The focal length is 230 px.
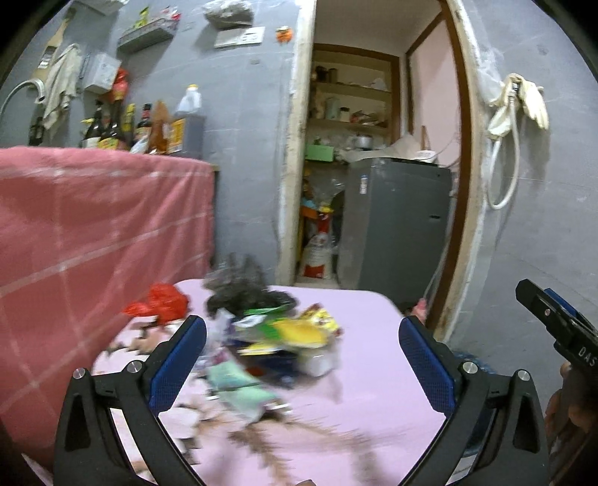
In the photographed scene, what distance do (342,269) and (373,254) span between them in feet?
1.29

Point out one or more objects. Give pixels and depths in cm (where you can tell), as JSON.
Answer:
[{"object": "red checked cloth", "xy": [93, 232]}, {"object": "pink-covered table", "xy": [374, 374], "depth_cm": 23.8}, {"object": "red bag", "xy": [161, 304], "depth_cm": 25.9}, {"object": "dark crumpled bag", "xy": [245, 290], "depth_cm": 32.3}, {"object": "pale green scrap", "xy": [239, 391], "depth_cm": 17.5}, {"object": "yellow-green wrapper", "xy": [299, 331], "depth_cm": 21.9}]

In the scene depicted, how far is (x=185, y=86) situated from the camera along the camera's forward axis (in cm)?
56.5

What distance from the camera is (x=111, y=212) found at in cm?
23.6

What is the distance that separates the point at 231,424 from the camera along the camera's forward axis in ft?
0.52

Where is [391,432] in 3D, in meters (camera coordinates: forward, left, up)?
(0.157, -0.089, -0.175)

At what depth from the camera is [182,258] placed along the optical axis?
0.47m

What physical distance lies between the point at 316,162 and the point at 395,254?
1.04 metres

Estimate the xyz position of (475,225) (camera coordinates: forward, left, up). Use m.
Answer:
(0.682, -0.667, 0.101)

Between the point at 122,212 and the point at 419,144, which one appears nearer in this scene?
the point at 122,212

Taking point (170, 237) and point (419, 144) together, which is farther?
point (419, 144)

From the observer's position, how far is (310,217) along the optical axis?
1570mm

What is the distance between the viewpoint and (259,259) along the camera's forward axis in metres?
0.74

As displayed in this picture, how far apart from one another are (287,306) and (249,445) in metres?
0.22

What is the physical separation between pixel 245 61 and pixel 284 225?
0.59 m

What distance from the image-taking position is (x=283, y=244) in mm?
735

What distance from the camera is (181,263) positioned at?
470mm

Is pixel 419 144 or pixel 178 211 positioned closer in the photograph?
pixel 178 211
